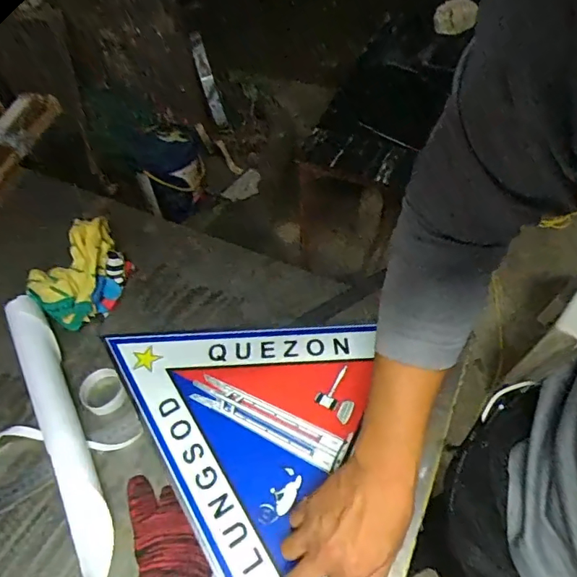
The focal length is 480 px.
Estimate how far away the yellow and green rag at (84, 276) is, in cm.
70.6
